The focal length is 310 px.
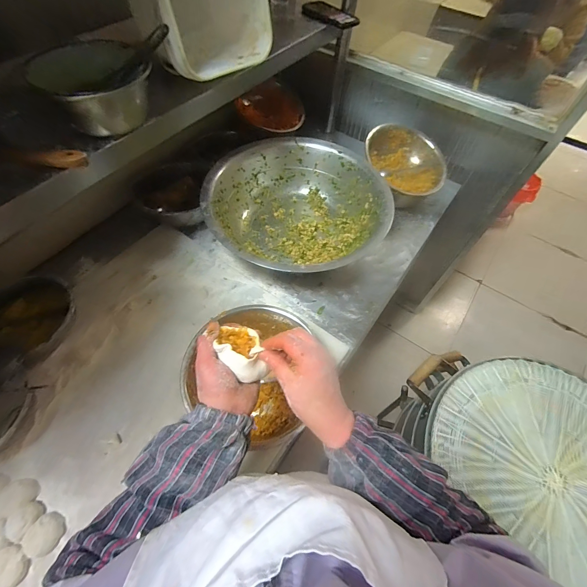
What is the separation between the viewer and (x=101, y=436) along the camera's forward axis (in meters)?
0.57

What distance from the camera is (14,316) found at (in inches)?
24.23

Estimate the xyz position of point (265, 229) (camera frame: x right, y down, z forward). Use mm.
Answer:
(-85, -194, 920)

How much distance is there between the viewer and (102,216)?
33.23 inches

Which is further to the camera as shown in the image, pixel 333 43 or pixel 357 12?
pixel 357 12

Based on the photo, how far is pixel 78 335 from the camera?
67.2 cm

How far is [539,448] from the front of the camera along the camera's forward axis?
702mm

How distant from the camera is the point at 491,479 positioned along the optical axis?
66.4cm

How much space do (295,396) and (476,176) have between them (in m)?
1.09

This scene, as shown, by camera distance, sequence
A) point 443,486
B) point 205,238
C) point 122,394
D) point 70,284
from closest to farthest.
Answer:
point 443,486
point 122,394
point 70,284
point 205,238

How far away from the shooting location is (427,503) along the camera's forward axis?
30.4 cm

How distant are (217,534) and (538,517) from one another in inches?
29.40

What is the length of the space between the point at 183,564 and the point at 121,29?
2.945 feet

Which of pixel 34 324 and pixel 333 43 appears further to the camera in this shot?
pixel 333 43

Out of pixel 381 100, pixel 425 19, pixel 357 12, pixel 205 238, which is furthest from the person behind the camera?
pixel 425 19

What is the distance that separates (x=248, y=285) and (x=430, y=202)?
0.68m

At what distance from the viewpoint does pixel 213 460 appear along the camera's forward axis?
1.043 feet

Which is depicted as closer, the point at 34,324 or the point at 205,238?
the point at 34,324

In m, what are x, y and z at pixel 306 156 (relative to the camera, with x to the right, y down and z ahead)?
(0.039, -0.422, 0.944)

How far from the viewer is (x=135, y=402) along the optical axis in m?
0.64

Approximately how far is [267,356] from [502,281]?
77.43 inches

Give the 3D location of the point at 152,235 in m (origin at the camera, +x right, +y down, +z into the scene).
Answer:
(-0.399, -0.165, 0.864)

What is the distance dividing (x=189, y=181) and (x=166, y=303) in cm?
42.1
